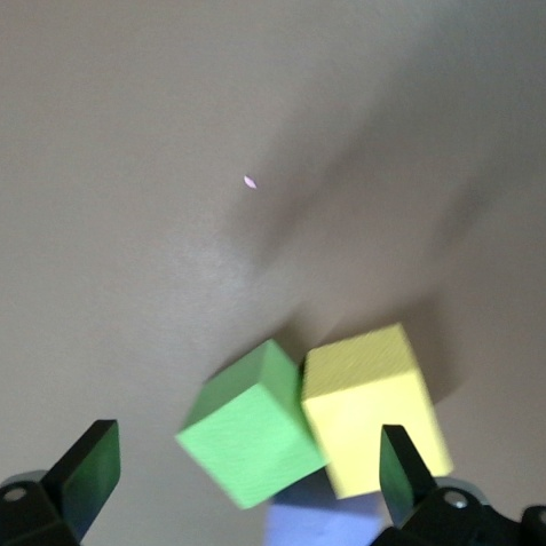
To slide the yellow block near (364, 384) toward the centre of the photo, which side of it should I push, right or left?
Answer: right
A curtain drawn across the picture starting from the left side would cover which first, the green block near (245, 432) or the yellow block near (364, 384)?
Answer: the green block
